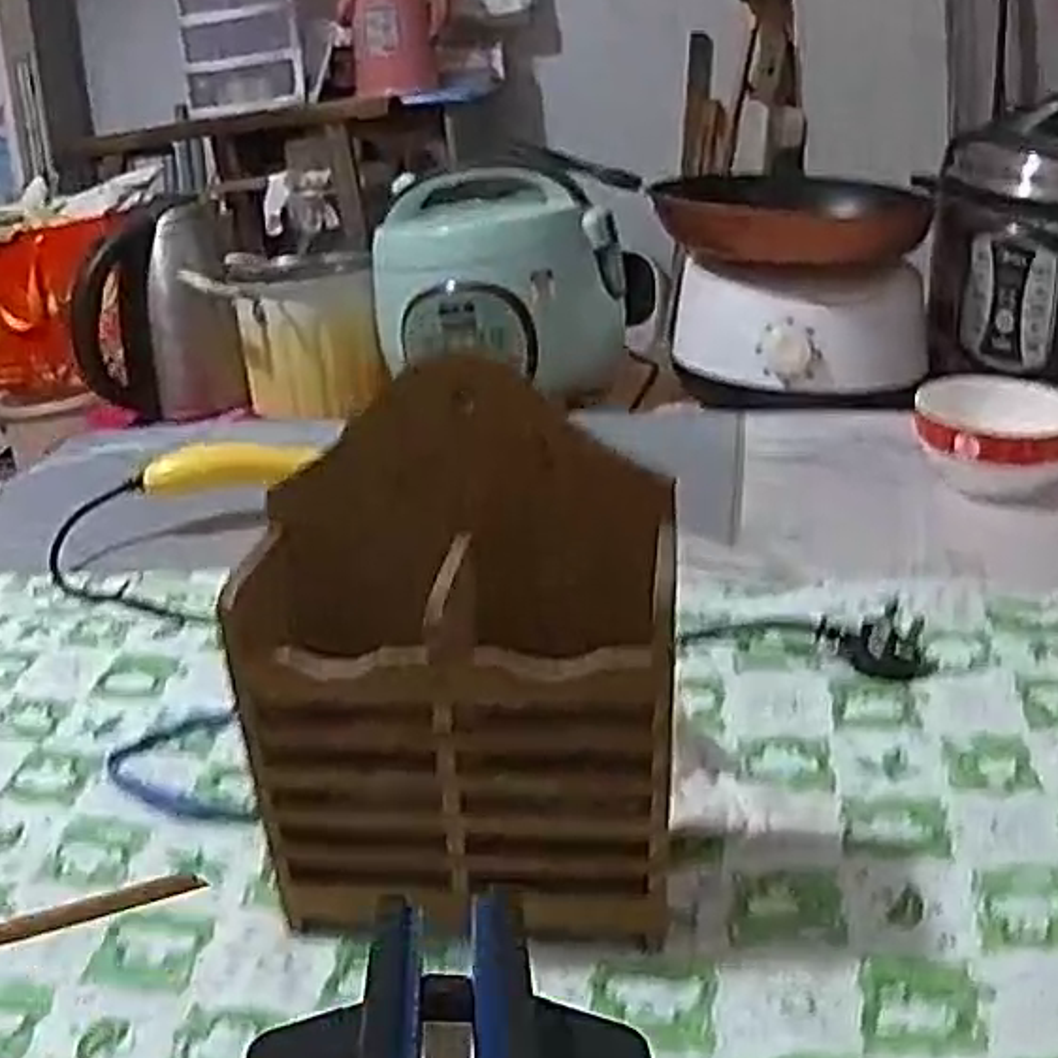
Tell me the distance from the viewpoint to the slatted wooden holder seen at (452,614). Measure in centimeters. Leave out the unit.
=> 36
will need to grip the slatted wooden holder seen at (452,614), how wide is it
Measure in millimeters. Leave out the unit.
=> 143
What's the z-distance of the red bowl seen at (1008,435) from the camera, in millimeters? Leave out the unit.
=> 677
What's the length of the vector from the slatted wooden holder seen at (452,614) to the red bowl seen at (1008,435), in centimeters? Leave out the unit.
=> 49
